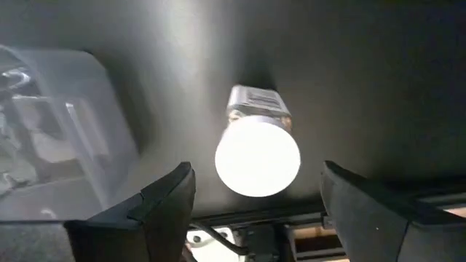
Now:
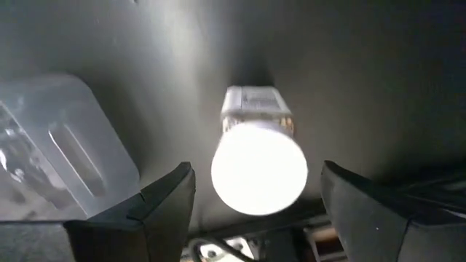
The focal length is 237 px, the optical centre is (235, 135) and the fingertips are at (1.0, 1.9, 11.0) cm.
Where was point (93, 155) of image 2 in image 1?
[101, 131]
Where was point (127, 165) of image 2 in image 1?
[130, 145]
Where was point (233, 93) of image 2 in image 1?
[238, 90]
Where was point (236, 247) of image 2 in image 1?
[222, 235]
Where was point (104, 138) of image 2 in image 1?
[112, 117]
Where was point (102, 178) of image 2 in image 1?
[108, 153]
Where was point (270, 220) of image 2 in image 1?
[256, 212]
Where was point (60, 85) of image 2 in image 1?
[78, 61]
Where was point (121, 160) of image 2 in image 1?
[125, 139]
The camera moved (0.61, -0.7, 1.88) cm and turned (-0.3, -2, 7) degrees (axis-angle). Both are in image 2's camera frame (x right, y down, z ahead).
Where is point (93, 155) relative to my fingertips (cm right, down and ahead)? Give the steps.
Match in image 1: (101, 131)
Lens distortion: small
Corrected for the turn = (101, 131) rotated by (0.3, 2, -7) degrees = (112, 145)
Shift in x = 112 - 93 = 19 px
Pixels from centre = 112 - 235 = -123 px
Depth = (focal length * move right - pixels from centre * move ahead) / shift = (237 * 0.61 - (-123) * 1.88) / 19 = (144.57 - (-231.24)) / 19 = 375.81 / 19 = 19.8 cm
Right of the camera = (x - centre x) * depth / focal length = (93 - 235) * 19.8 / 237 = -11.9 cm
Down from the camera = (y - centre y) * depth / focal length = (155 - 135) * 19.8 / 237 = 1.7 cm
Offset = (right, down, depth) - fingertips = (-11.9, 1.7, 19.8) - (1.0, 1.9, 11.0) = (-12.9, -0.2, 8.8) cm
Is that point where the fingertips would close? no
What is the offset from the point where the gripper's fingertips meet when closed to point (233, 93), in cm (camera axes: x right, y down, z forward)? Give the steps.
Match in image 1: (238, 90)
Lens distortion: small
Corrected for the turn = (238, 90) rotated by (0.3, 2, -7) degrees = (241, 88)
Shift in x = 241 - 233 = 8 px, too small to triangulate
Depth by eye: about 18.5 cm
Right of the camera = (x - centre x) * depth / focal length = (233 - 235) * 18.5 / 237 = -0.2 cm
Down from the camera = (y - centre y) * depth / focal length = (93 - 135) * 18.5 / 237 = -3.3 cm
Offset = (right, down, depth) - fingertips = (-0.2, -3.3, 18.5) - (1.0, 1.9, 11.0) = (-1.2, -5.2, 7.5) cm
Is that point where the fingertips would close? no
